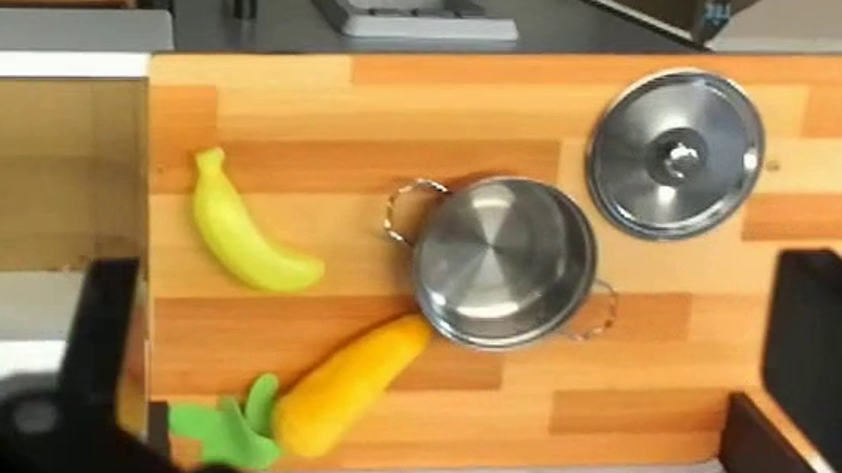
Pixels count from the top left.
If the photo were cut vertically halfway between the yellow squash and the lid, would the lid be on the right or left piece?

Right

If you stuck a marker halfway between the lid and the yellow squash, which side of the marker would the lid be on, left or right?

Right

If something struck the banana on its left as seen in the photo, would the banana move toward the edge or the middle of the frame?

The middle

If each half of the frame held a separate inventory, which half's inventory, left or right, would contain the banana?

Left

